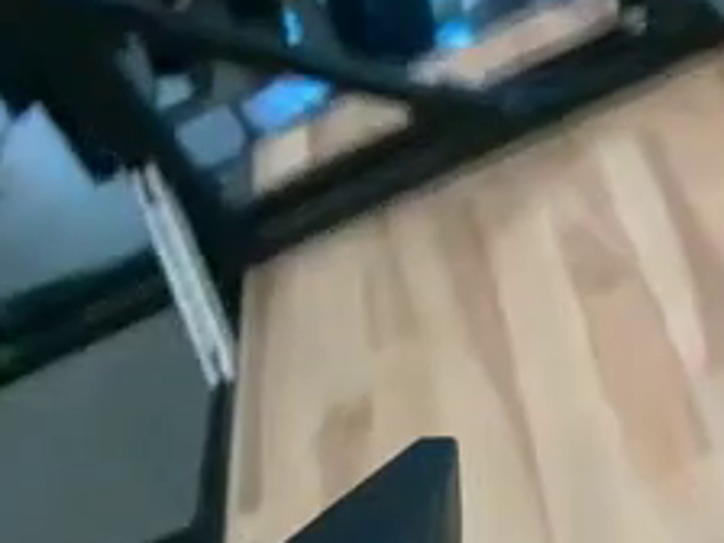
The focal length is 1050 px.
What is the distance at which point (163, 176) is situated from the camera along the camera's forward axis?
0.785m

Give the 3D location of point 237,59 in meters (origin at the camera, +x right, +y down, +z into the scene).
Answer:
(-0.079, -0.142, 0.743)

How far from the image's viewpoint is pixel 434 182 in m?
0.797

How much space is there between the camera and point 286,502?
618 millimetres

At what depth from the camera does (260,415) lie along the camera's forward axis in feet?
2.282

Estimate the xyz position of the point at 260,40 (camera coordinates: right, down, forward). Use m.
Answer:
(-0.064, -0.155, 0.740)

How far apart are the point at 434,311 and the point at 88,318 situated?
13.02 inches

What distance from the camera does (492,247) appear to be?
69.5cm

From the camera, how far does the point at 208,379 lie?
750 millimetres

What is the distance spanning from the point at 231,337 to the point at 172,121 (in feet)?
0.519

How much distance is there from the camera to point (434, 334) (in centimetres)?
66.1

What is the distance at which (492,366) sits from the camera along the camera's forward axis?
0.611 m

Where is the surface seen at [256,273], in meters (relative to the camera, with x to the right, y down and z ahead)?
(-0.075, 0.002, 0.833)

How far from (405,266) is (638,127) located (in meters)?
0.187

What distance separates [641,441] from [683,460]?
29mm

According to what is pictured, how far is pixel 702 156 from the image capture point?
651 millimetres

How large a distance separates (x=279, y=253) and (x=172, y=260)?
0.291ft

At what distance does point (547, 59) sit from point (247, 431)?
0.361 m
